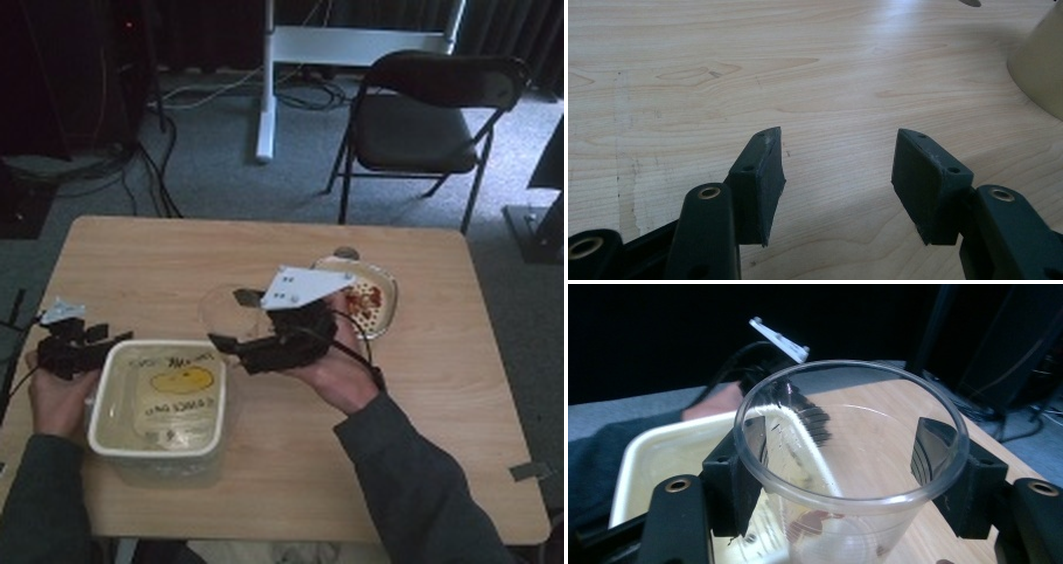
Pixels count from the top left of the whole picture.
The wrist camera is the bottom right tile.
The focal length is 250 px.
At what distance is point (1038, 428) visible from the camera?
1.46 m

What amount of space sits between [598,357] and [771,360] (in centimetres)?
102.0

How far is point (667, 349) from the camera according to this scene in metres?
1.03

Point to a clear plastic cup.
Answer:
[848, 471]

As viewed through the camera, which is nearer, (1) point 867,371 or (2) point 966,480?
(2) point 966,480

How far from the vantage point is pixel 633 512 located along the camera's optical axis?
0.20m

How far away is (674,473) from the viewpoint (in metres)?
0.27

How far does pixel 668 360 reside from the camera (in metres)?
1.06

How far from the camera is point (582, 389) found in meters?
1.02

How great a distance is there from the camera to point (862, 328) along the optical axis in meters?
1.29

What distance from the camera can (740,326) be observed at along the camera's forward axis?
107.3 cm

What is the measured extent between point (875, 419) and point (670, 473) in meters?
0.23

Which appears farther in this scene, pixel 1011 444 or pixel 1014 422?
pixel 1014 422

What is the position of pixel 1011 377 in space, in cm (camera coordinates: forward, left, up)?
(124.5, -98.0, 23.2)

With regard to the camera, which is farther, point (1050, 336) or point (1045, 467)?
point (1045, 467)

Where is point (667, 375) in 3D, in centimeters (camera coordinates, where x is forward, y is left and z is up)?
(110.1, 64.1, 21.4)

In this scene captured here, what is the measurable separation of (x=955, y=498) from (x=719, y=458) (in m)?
0.07

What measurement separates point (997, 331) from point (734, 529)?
152.1 cm
